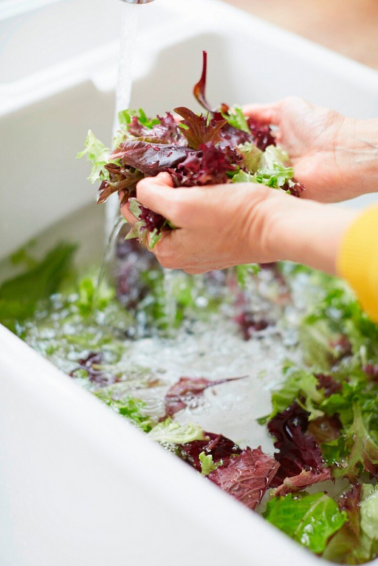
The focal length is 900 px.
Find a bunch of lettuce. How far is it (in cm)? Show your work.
Location: (186, 155)
Endpoints: (79, 157), (280, 148)
Size in the image = √((280 − 79)² + (157 − 148)²) = 201 px
Actual size ≈ 19.7 cm
Depth = focal length × actual size / size in the image = 900 × 19.7 / 201 = 88.2 cm
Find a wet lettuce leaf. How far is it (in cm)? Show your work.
Location: (293, 444)
Endpoints: (289, 407), (298, 475)
Size in the image = √((298 − 289)² + (475 − 407)²) = 69 px
Actual size ≈ 6.9 cm
Depth = focal length × actual size / size in the image = 900 × 6.9 / 69 = 90.0 cm
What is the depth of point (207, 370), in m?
1.097
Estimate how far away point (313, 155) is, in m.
1.031
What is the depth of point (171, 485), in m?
0.711
